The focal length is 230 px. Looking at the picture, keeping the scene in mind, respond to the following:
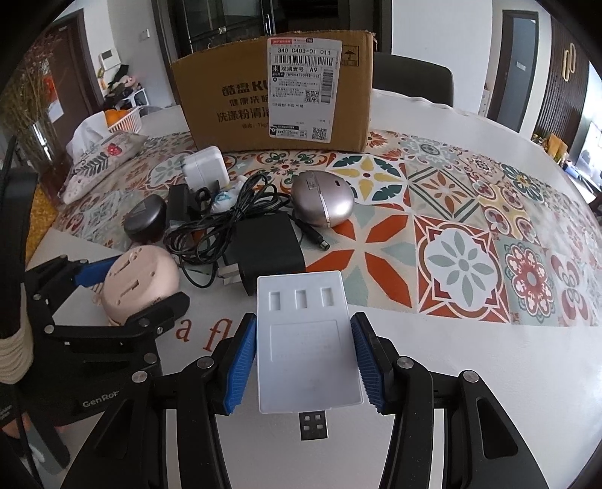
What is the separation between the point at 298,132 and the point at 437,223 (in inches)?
7.30

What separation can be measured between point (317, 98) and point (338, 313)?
8.63 inches

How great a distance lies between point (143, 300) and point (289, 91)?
24.0 centimetres

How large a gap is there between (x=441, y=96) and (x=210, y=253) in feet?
2.645

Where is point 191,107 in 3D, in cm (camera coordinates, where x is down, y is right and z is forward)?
(-19.7, -14.7, 22.9)

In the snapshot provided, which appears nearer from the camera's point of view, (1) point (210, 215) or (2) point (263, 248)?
(2) point (263, 248)

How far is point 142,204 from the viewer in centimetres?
19.4

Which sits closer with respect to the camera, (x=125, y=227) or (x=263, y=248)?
(x=263, y=248)

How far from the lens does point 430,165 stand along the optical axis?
24.5 cm

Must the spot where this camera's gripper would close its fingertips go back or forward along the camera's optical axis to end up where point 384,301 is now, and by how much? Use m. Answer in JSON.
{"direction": "forward", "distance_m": 0.020}

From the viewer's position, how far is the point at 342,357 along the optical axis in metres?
0.100

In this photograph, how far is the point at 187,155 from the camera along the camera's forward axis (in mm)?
304

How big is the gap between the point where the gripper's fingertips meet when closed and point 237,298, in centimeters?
5.8

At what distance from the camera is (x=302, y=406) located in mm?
87

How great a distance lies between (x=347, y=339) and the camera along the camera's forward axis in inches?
4.16

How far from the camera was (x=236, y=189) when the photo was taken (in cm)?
19.4

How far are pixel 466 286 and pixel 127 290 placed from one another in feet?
0.823

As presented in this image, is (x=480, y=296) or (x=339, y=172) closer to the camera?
(x=480, y=296)

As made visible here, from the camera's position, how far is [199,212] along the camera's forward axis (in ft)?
0.641

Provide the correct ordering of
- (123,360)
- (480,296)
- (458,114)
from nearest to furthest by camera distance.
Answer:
(123,360) → (480,296) → (458,114)

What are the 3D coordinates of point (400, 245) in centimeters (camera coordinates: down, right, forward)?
(-1.1, 7.7, 17.6)

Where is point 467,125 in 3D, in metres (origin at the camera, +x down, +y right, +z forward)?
(-0.294, 0.358, 0.353)

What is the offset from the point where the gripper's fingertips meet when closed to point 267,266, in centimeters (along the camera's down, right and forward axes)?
(-3.2, -2.4, 1.1)

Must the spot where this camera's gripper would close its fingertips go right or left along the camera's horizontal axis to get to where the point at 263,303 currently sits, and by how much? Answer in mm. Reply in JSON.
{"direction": "left", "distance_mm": 22}

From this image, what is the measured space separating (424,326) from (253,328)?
11.0 centimetres

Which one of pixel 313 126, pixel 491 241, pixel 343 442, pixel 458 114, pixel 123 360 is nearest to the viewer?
pixel 123 360

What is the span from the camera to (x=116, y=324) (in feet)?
0.385
